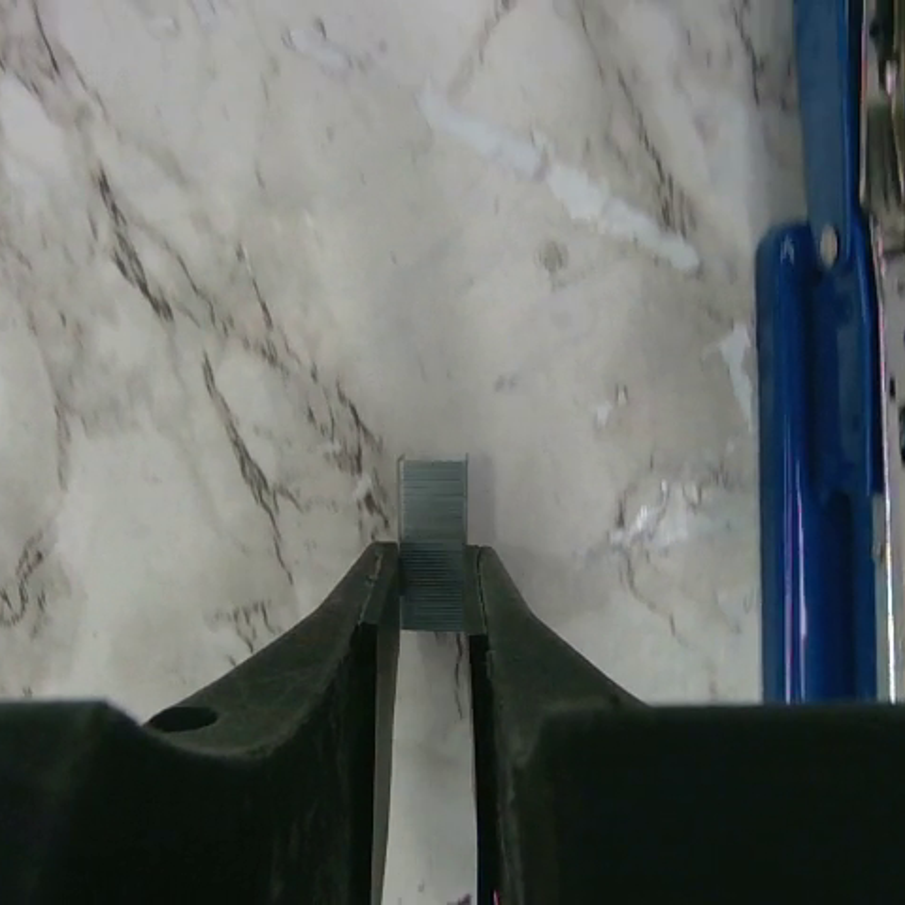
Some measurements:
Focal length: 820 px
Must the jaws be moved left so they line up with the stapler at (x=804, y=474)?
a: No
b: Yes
a
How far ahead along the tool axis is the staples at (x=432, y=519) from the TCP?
1.2 centimeters
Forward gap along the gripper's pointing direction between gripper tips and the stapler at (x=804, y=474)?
1.2 centimeters
